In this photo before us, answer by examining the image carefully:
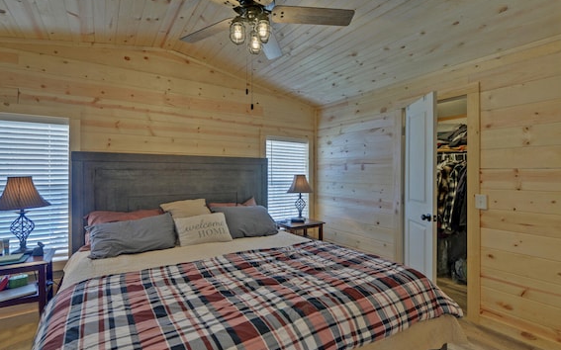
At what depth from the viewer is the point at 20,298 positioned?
7.02 ft

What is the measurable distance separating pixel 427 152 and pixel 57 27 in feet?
11.2

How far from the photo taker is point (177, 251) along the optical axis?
2266mm

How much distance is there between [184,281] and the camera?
164 cm

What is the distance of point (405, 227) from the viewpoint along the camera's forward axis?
3150mm

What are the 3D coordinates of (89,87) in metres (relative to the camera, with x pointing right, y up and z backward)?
(-1.90, 0.87, -2.77)

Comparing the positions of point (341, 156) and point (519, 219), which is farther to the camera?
point (341, 156)

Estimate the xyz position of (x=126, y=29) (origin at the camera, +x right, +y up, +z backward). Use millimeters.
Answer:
(-1418, 1337, -2568)

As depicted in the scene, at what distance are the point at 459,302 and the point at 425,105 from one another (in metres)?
2.07

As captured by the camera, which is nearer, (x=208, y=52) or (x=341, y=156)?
(x=208, y=52)

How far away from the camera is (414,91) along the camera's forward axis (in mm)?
3076

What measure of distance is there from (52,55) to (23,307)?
91.6 inches

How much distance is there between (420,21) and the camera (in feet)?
7.35

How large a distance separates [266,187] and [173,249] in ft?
5.58

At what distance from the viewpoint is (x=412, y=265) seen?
2978mm

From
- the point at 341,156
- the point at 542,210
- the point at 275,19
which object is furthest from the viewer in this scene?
the point at 341,156

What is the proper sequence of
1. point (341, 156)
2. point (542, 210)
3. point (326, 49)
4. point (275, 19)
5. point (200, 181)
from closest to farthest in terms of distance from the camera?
point (275, 19) → point (542, 210) → point (326, 49) → point (200, 181) → point (341, 156)

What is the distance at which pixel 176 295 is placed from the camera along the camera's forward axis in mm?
1454

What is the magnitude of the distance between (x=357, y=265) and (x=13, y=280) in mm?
2760

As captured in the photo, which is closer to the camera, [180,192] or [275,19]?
[275,19]

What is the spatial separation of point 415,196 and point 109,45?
3.44 m

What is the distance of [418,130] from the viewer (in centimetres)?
284

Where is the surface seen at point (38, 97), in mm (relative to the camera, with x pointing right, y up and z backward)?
(-2222, 711, -2533)
